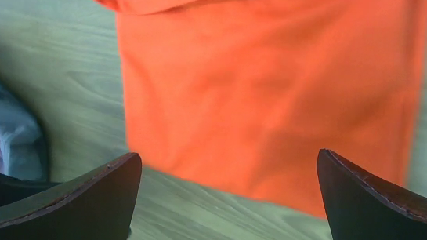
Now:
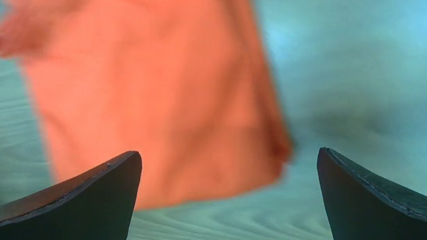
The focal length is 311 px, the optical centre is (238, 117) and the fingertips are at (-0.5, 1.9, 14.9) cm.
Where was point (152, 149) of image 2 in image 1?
[248, 140]
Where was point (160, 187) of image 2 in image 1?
[246, 178]
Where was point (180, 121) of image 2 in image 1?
[292, 123]
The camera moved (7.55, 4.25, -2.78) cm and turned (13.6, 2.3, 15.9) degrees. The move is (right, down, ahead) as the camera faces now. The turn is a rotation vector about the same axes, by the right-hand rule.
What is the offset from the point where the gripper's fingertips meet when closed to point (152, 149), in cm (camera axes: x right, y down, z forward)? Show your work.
In image 1: (248, 140)
Lens distortion: small
Corrected for the turn = (248, 140) rotated by (-13.6, -2.3, -15.9) degrees = (253, 214)
Parallax in x = 253 - 152 = 101 px
Pixels from centre = 253 - 238 = 15 px
Depth = (focal length × move right - pixels from centre × move ahead) / parallax = (311 × 7.55 - 15 × (-2.78)) / 101 = (2348.05 - (-41.7)) / 101 = 2389.75 / 101 = 23.7 cm
Right of the camera = (x - centre x) × depth / focal length = (152 - 238) × 23.7 / 311 = -6.6 cm
Down from the camera = (y - centre y) × depth / focal length = (149 - 117) × 23.7 / 311 = 2.4 cm
Offset = (right, down, depth) - fingertips = (-6.6, 2.4, 23.7) - (-0.5, 1.9, 14.9) = (-6.1, 0.5, 8.8) cm
Would the fingertips close on that exact spot? no
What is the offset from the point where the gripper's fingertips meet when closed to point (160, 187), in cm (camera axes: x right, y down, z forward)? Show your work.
In image 1: (246, 178)
Lens distortion: small
Corrected for the turn = (246, 178) rotated by (-13.6, -2.3, -15.9) degrees = (262, 256)
Parallax in x = 262 - 160 = 102 px
Pixels from centre = 262 - 238 = 24 px
Depth = (focal length × move right - pixels from centre × move ahead) / parallax = (311 × 7.55 - 24 × (-2.78)) / 102 = (2348.05 - (-66.72)) / 102 = 2414.77 / 102 = 23.7 cm
Right of the camera = (x - centre x) × depth / focal length = (160 - 238) × 23.7 / 311 = -5.9 cm
Down from the camera = (y - centre y) × depth / focal length = (187 - 117) × 23.7 / 311 = 5.3 cm
Offset = (right, down, depth) - fingertips = (-5.9, 5.3, 23.7) - (-0.5, 1.9, 14.9) = (-5.4, 3.4, 8.8) cm
Would the fingertips close on that exact spot? no
